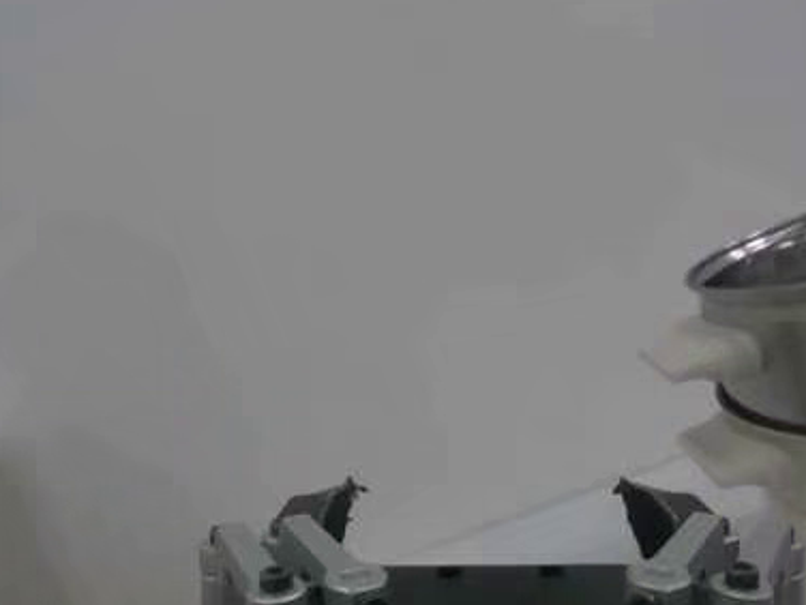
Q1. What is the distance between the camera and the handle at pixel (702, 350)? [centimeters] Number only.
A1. 35.5

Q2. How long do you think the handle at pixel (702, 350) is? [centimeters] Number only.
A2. 6.0

